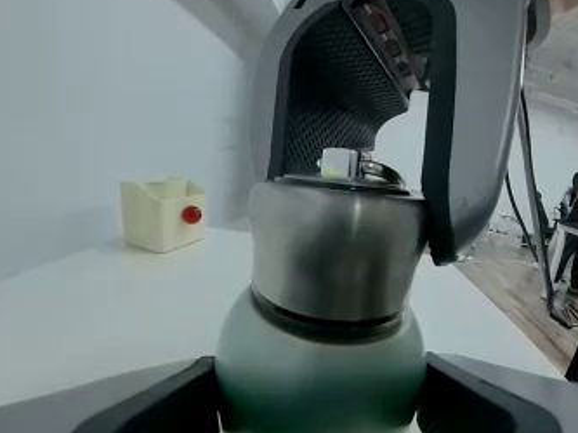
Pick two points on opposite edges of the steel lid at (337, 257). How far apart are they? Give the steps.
Physical size: about 4.0 cm
Edges: (337, 181), (337, 322)
Apparent size = 322 - 181 = 141 px
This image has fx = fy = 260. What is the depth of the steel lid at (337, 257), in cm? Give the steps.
Distance from the camera = focal length * physical size / apparent size = 260 * 4.0 / 141 = 7.4 cm
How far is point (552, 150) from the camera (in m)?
3.268
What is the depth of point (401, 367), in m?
0.079
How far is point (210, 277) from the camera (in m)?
0.323
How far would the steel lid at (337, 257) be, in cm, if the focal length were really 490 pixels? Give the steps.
Distance from the camera = focal length * physical size / apparent size = 490 * 4.0 / 141 = 13.9 cm
